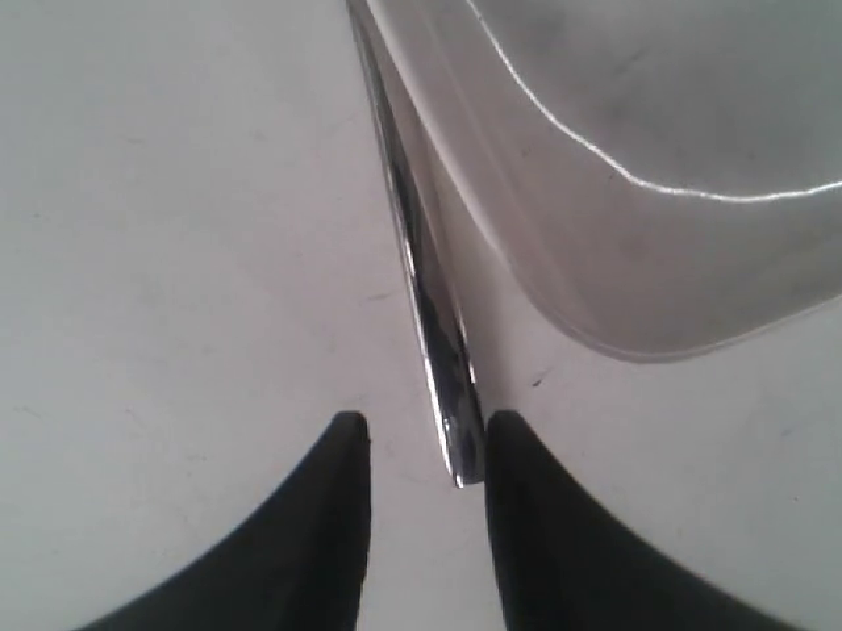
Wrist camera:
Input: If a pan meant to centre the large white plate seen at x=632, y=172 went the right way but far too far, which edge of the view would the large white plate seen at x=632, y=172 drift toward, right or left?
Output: left
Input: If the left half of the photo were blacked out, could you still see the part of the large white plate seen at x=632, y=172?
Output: yes
